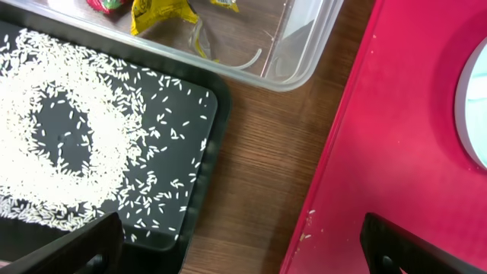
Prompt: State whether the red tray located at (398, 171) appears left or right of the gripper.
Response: right

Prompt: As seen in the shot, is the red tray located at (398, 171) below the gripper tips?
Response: no

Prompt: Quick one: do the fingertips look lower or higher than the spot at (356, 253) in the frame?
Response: higher

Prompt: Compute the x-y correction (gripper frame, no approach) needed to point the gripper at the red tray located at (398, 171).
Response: 0.165 m to the right; 0.075 m down

